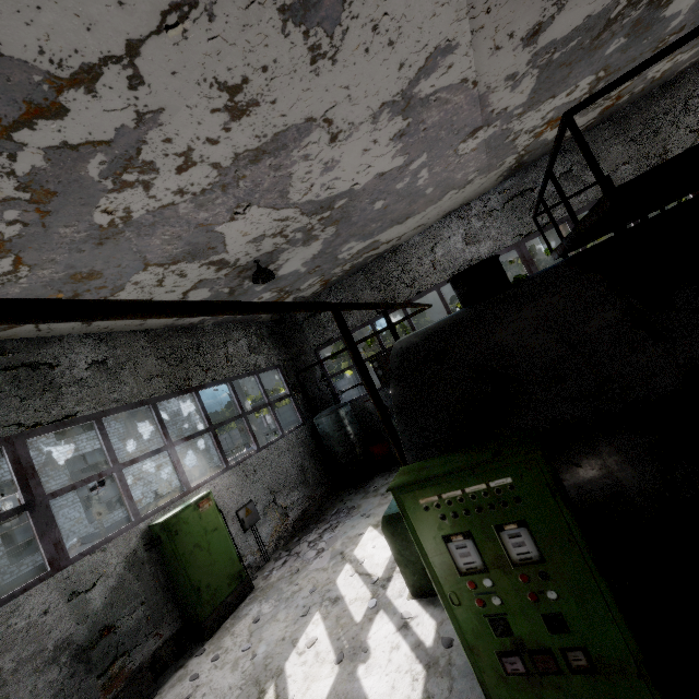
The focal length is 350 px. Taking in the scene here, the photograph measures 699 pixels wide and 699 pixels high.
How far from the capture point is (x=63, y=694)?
5.36m

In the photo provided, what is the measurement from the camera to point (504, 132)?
7.55 metres

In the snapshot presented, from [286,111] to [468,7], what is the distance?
8.03ft

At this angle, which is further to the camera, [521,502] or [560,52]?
[560,52]

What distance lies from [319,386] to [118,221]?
32.1 feet

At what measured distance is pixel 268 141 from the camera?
15.6 feet

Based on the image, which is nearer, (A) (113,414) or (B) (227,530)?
(A) (113,414)

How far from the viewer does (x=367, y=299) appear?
12.7 m

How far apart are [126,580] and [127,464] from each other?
85.1 inches

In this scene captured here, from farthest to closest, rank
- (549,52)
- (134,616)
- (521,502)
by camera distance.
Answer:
(134,616)
(549,52)
(521,502)

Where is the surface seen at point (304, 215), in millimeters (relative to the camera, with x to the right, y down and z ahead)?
(-928, -2738, 7152)

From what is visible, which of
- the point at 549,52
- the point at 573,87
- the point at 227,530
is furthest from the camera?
the point at 227,530

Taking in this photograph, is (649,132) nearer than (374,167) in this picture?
No

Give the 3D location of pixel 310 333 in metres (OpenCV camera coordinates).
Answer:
(-1.53, -0.63, 13.82)

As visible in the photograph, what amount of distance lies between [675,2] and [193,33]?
26.0 ft

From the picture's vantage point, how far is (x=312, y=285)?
12055 millimetres

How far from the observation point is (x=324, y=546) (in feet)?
28.1

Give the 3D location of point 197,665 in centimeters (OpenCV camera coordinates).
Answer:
(-273, 566, 626)

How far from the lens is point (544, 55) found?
18.5 ft

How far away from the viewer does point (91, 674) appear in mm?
5695

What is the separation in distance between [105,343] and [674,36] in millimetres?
13538

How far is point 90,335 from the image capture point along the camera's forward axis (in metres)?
7.93

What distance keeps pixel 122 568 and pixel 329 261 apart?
8625 millimetres
